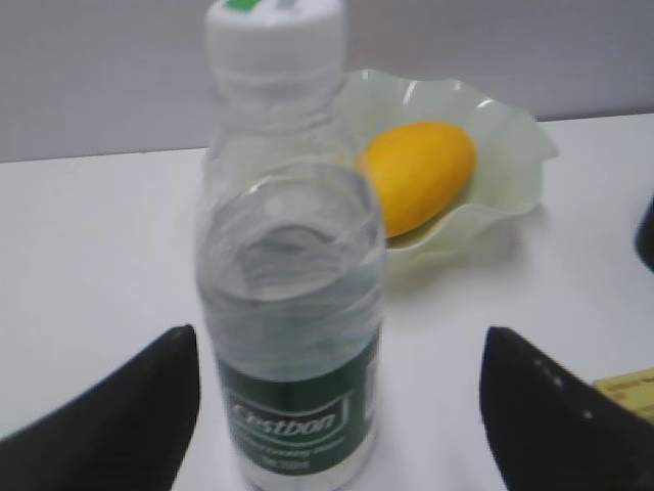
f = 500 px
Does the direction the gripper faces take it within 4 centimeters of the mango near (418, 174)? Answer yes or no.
No.

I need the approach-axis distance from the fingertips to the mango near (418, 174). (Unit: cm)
23.0

